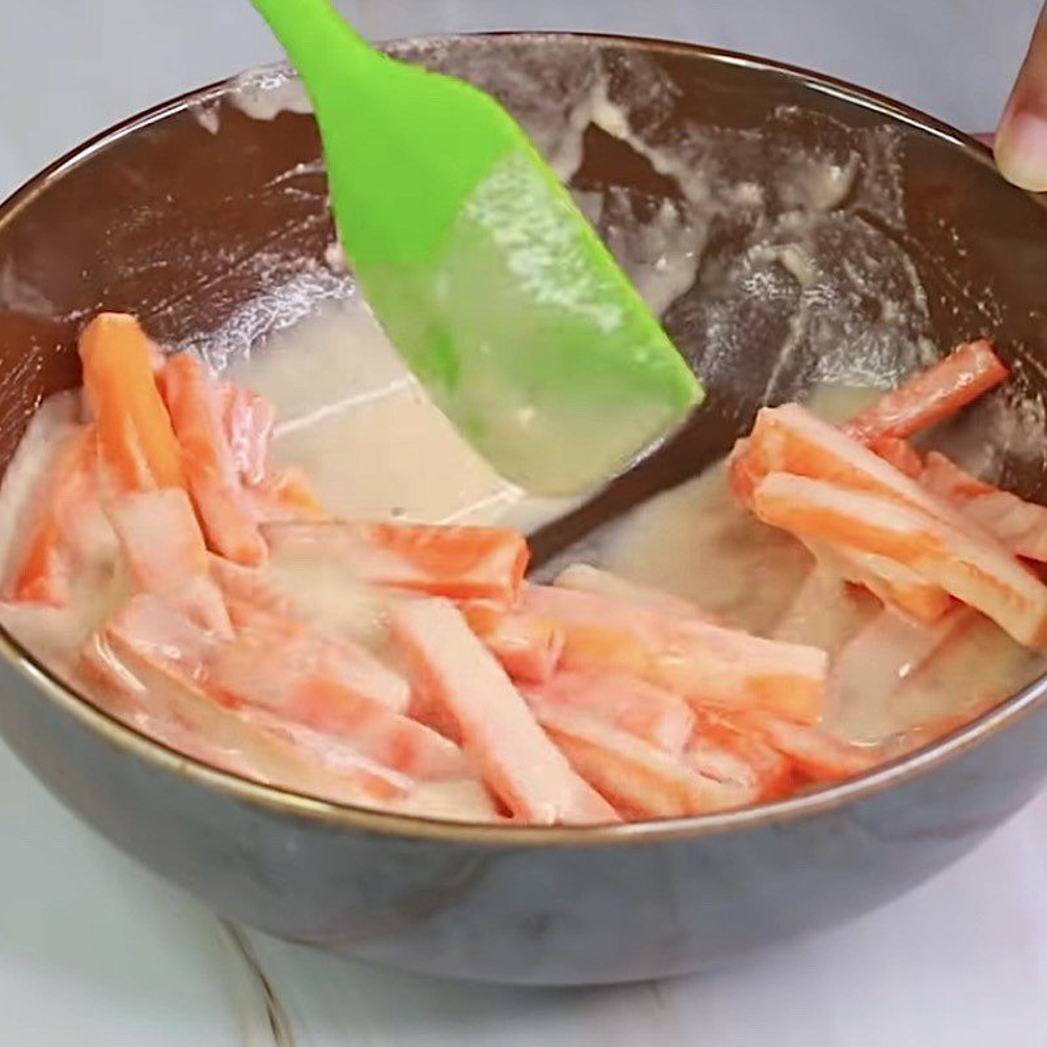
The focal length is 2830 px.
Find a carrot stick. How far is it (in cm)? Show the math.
Pixel: (216, 729)
Opposite edges: (96, 635), (394, 805)
Size in the image = √((394 - 96)² + (805 - 635)²) = 343 px
Actual size ≈ 6.8 cm
Distance from the camera = focal length · actual size / size in the image = 2830 · 6.8 / 343 = 56.1 cm
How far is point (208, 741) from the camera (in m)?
0.558
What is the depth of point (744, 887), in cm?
51.3
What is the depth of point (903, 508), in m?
0.629
